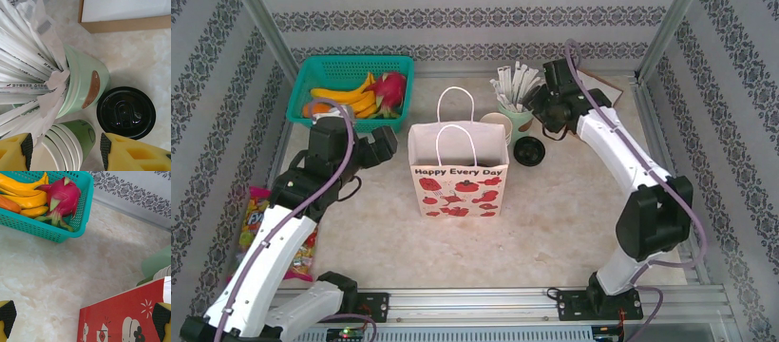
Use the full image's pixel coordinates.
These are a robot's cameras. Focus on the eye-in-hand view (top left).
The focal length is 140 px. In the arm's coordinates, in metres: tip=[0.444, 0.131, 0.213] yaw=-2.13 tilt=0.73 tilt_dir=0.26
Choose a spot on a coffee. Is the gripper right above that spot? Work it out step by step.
Coffee: pixel (126, 112)
Going straight down, the gripper lands at: (122, 108)
Error right in the image ≈ 0.006 m
Error up in the image ≈ -0.006 m
Image right, in the arm's axes = (cos(yaw), sin(yaw)) = (cos(-2.13), sin(-2.13)) = (-0.531, -0.848)
Image up, in the arm's axes = (-sin(yaw), cos(yaw)) = (0.848, -0.531)
Move = error right · image right + error up · image up = 0.006 · (-0.531, -0.848) + (-0.006) · (0.848, -0.531) = (-0.008, -0.002) m
Goal = tip + move = (0.444, 0.131) + (-0.008, -0.002) = (0.436, 0.129) m
Length of the move = √((-0.008)² + (-0.002)²) = 0.008 m
Lined up (within 0.02 m)? 0.008 < 0.02, so yes
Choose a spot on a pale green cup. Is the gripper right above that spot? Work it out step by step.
Pale green cup: pixel (83, 74)
Going straight down, the gripper lands at: (122, 108)
Error right in the image ≈ -0.022 m
Error up in the image ≈ 0.051 m
Image right, in the arm's axes = (cos(yaw), sin(yaw)) = (cos(-2.13), sin(-2.13)) = (-0.531, -0.848)
Image up, in the arm's axes = (-sin(yaw), cos(yaw)) = (0.848, -0.531)
Move = error right · image right + error up · image up = -0.022 · (-0.531, -0.848) + 0.051 · (0.848, -0.531) = (0.055, -0.008) m
Goal = tip + move = (0.444, 0.131) + (0.055, -0.008) = (0.499, 0.123) m
Length of the move = √(0.055² + (-0.008)²) = 0.056 m
Lined up (within 0.02 m)? 0.056 ≥ 0.02, so no
